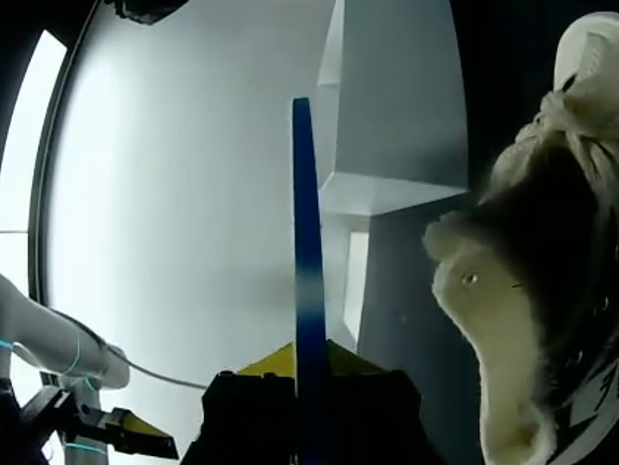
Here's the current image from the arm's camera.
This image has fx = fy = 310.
Point [153, 449] and point [116, 185]: which is further from the camera? I think point [116, 185].
For this image, is the camera closer to point [214, 368] or not, when compared with point [556, 77]? Reply YES or NO. NO.
At what distance from the camera does point [189, 436] appear? Give it in m. 1.57 meters from the camera.
Say how far point [556, 77] is from point [264, 106]. Give it in m. 1.55 meters
